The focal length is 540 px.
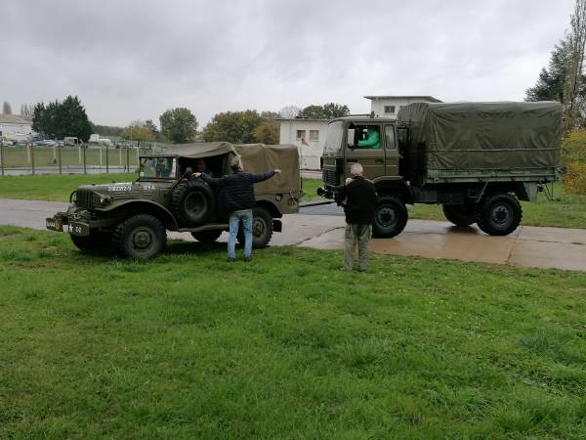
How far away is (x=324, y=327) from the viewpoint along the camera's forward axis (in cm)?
520

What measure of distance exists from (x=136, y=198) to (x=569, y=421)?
22.2ft

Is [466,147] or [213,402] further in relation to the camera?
[466,147]

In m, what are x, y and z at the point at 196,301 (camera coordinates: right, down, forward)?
(-1.06, 0.90, 5.93)

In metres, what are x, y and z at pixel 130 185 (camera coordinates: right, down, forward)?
(-2.63, -0.56, 8.66)

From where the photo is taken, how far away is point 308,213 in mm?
15977

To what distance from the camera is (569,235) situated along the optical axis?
12.1 meters

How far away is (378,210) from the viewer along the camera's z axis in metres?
11.4

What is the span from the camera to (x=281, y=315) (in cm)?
555

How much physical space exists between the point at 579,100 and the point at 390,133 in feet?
120

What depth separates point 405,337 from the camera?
16.3 ft

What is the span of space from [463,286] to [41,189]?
63.2ft

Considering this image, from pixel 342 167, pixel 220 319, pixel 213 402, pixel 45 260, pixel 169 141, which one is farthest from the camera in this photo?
pixel 169 141

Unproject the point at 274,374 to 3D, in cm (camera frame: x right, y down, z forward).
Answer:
(-14, 118, 410)

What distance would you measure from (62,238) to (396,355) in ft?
26.6

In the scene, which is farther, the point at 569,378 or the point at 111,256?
the point at 111,256

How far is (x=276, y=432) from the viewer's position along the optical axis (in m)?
3.31

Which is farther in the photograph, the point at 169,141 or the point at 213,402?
the point at 169,141

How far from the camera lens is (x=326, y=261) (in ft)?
28.5

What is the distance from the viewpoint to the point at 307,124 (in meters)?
45.2

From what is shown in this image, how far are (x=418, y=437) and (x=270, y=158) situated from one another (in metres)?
7.56

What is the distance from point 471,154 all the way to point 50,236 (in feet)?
29.4

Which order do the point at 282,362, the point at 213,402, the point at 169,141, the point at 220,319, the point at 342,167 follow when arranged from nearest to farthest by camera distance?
the point at 213,402, the point at 282,362, the point at 220,319, the point at 342,167, the point at 169,141
